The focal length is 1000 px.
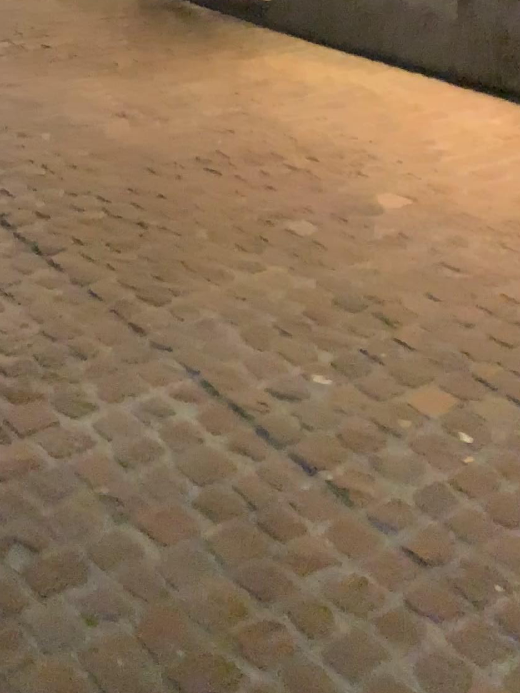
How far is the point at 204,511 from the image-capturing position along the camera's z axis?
1971mm

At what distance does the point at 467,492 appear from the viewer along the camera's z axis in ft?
6.80

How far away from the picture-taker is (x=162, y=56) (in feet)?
15.0

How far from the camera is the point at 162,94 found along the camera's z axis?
4118 millimetres

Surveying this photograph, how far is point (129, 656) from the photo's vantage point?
5.41ft

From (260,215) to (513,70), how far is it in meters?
1.81

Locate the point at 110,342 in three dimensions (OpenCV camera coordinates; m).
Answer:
(-0.37, -0.01, 2.45)

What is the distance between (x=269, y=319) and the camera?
2.59 m

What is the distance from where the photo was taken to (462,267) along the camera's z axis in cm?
290

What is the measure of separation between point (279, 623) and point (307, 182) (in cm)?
194

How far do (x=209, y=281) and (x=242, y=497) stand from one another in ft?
2.85

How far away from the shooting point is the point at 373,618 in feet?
5.81

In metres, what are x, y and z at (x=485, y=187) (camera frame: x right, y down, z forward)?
(0.77, -0.55, 3.44)

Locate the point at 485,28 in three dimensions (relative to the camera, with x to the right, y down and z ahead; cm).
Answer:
(100, -140, 436)

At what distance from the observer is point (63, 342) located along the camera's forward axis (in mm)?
2431
